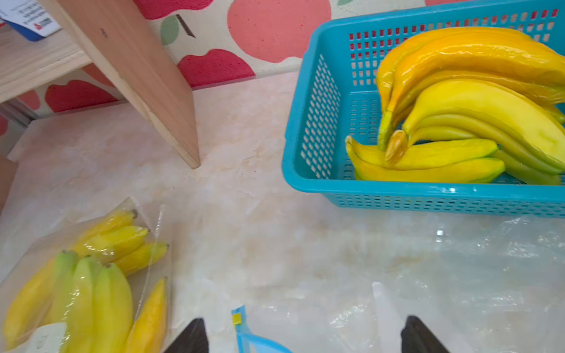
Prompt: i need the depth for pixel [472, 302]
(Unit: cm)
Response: Approx. 28.1 centimeters.

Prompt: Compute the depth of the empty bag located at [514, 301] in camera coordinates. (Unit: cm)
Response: Approx. 27.1 centimeters.

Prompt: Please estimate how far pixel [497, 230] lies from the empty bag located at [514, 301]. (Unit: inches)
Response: Approx. 2.7 inches.

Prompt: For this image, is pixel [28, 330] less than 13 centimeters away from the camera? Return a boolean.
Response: False

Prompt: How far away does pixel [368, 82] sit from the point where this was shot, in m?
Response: Approx. 0.452 meters.

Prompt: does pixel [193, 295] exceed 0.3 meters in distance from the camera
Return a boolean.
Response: True

